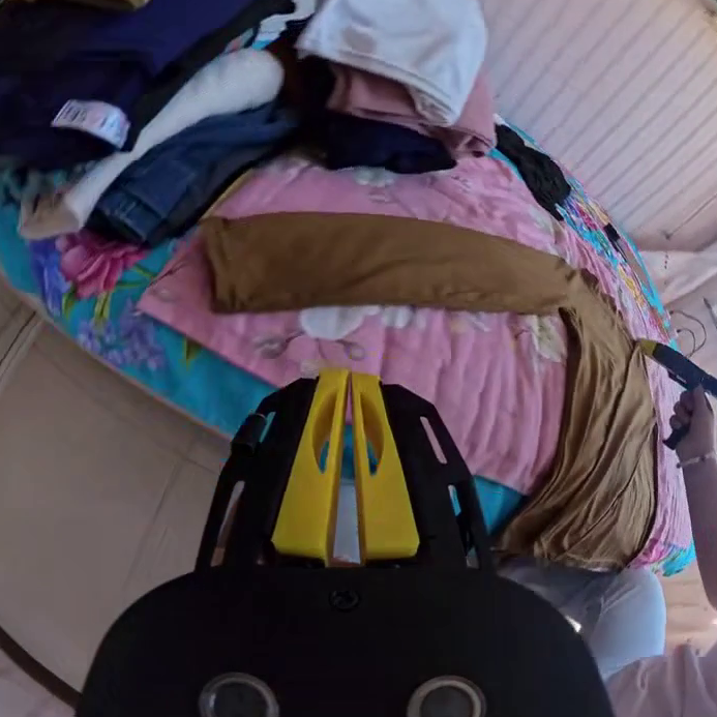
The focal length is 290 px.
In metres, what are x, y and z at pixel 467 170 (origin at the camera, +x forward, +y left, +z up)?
(0.497, -0.219, 0.382)

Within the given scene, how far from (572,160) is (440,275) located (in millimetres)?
1802

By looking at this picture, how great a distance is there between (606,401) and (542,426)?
0.647 ft

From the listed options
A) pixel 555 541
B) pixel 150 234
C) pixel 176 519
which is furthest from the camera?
pixel 176 519

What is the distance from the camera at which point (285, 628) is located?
37 mm

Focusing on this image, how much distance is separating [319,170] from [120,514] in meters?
0.884

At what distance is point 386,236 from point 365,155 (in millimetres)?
133

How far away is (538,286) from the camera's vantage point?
1.270 feet

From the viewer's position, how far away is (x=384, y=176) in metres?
0.385

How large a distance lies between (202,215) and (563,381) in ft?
1.603

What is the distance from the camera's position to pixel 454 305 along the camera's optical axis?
30.2cm

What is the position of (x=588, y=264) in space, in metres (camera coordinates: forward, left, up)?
(0.567, -0.566, 0.237)

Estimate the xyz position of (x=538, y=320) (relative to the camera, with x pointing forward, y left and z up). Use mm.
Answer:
(359, -250, 55)

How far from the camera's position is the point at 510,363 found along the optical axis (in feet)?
1.002

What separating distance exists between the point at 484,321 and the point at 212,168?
1.164ft

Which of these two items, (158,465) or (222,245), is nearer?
(222,245)

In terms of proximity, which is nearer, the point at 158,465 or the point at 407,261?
the point at 407,261

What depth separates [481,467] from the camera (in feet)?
0.868

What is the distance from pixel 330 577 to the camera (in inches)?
1.85

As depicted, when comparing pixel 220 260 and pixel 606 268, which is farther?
pixel 606 268

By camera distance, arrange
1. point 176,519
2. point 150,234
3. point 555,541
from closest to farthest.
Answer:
point 150,234 < point 555,541 < point 176,519

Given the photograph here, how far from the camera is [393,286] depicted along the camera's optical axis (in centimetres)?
28.4

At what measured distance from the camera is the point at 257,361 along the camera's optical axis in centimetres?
23.7
